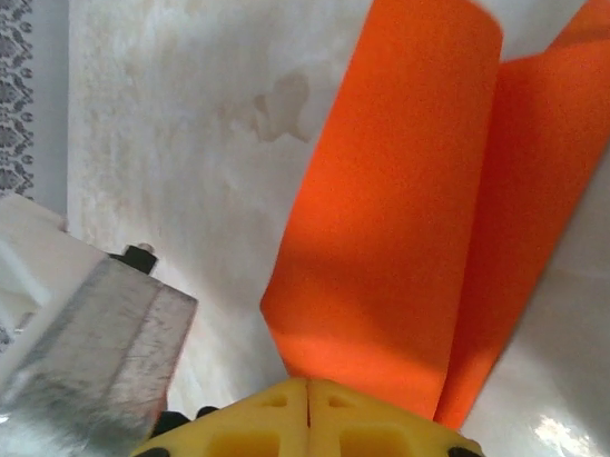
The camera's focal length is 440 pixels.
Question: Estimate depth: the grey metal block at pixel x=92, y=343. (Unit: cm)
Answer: approximately 7.6 centimetres

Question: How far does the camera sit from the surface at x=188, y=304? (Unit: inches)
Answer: approximately 3.8 inches

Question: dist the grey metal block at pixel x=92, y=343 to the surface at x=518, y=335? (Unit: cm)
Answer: approximately 9.0 centimetres

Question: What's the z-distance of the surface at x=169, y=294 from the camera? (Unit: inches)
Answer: approximately 3.8 inches

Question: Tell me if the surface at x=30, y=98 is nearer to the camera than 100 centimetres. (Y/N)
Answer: Y

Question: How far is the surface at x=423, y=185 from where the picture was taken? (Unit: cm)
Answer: approximately 9.0 centimetres

